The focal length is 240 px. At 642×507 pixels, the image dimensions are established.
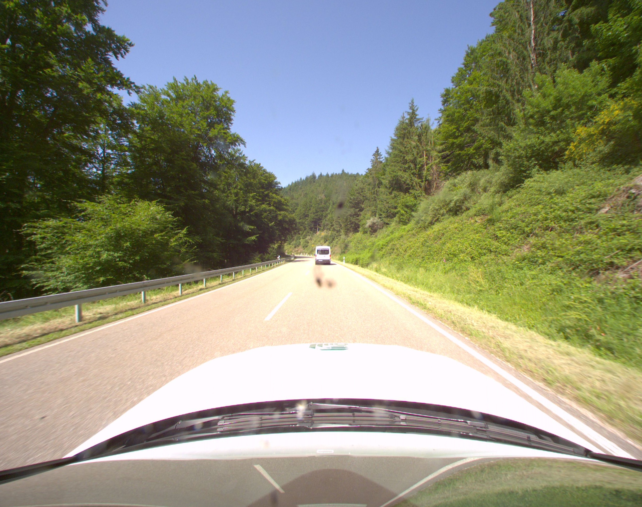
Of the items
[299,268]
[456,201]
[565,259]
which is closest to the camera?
[565,259]

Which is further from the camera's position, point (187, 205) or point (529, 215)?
point (187, 205)

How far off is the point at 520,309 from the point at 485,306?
82 centimetres

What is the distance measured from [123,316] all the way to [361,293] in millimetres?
7184

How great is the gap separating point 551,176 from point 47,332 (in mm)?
17676

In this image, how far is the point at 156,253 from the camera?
15.3 meters

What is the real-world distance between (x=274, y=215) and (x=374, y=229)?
32.4m

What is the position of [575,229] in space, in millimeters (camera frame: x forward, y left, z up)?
(7753, -8080, 728)

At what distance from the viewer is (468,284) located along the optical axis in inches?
353

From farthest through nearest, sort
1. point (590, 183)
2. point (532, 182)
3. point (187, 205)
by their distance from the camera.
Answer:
point (187, 205) → point (532, 182) → point (590, 183)

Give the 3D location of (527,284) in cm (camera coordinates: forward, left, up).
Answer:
(708, -596, -94)

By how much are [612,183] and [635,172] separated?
93 cm

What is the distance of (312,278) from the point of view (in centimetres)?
1462

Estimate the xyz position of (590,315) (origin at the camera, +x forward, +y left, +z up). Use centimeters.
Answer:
(468, -516, -122)

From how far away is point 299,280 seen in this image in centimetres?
1408

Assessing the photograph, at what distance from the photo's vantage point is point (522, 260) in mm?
8334

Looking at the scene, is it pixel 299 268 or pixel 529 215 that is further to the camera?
pixel 299 268

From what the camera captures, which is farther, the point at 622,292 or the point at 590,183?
the point at 590,183

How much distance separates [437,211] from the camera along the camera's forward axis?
70.4 ft

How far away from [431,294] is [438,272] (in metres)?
3.96

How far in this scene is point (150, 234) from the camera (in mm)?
14972

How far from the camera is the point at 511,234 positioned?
33.9 feet

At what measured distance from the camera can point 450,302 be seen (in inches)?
287
